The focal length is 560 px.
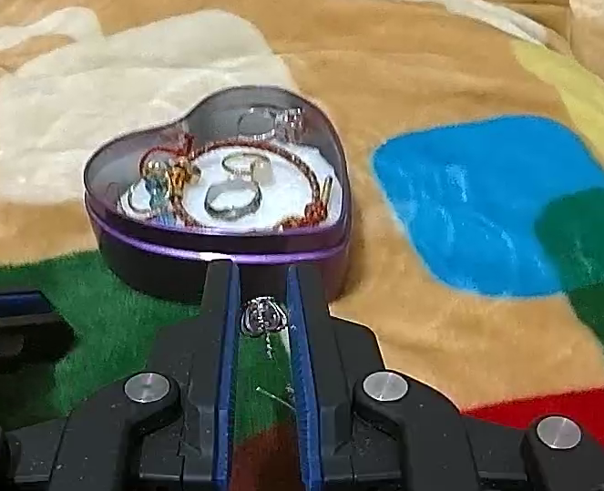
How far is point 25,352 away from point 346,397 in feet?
0.406

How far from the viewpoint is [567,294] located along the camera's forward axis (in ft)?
0.617

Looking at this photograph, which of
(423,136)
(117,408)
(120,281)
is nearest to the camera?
(117,408)

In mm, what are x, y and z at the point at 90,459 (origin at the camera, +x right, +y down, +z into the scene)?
(-27, 29, 67)

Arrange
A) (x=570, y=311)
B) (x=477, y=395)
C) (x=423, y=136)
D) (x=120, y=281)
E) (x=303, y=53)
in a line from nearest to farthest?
(x=477, y=395), (x=570, y=311), (x=120, y=281), (x=423, y=136), (x=303, y=53)

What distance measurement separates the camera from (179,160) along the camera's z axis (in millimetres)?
219

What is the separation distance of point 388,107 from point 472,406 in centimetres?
15.4

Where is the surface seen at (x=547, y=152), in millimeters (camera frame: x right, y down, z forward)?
(113, -38, 239)

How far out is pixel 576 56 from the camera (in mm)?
414

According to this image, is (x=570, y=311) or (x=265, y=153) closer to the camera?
(x=570, y=311)

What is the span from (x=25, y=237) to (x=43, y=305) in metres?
0.050

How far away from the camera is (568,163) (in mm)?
234

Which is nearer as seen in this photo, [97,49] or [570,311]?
[570,311]

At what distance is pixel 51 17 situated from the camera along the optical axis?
324 millimetres

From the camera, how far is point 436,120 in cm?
25.5

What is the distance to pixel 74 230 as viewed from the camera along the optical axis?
8.70 inches

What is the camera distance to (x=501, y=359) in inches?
6.75

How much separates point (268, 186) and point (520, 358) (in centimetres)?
11.0

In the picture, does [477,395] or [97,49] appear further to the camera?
[97,49]

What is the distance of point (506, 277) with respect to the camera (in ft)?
0.639

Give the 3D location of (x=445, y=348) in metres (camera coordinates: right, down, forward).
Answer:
(0.046, 0.034, 0.176)

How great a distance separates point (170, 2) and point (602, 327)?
0.292 meters

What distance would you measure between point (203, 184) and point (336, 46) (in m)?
0.138
